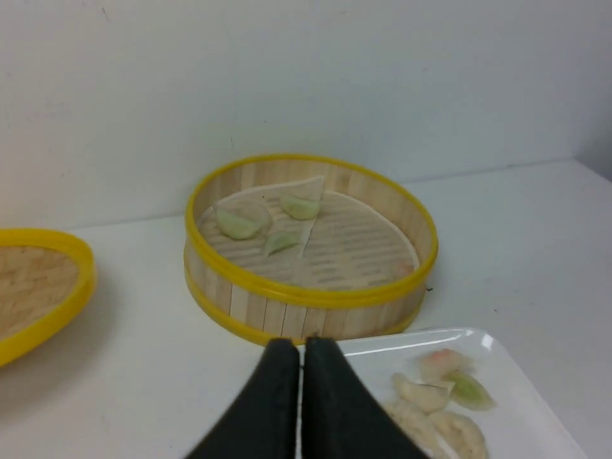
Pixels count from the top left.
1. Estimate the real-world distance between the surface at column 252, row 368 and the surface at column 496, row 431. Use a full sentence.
The actual distance between the surface at column 252, row 368 and the surface at column 496, row 431 is close to 20.6 cm.
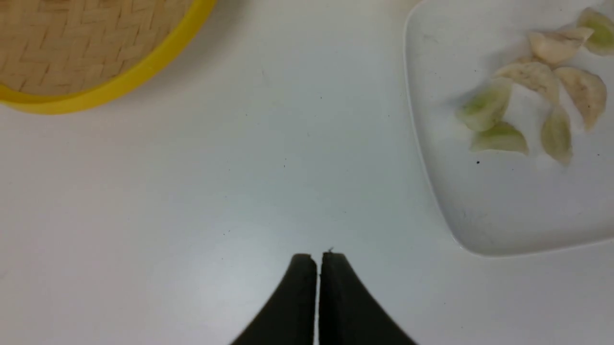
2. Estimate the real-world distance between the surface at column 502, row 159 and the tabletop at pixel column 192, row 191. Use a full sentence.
The actual distance between the surface at column 502, row 159 and the tabletop at pixel column 192, row 191 is close to 27.0 cm.
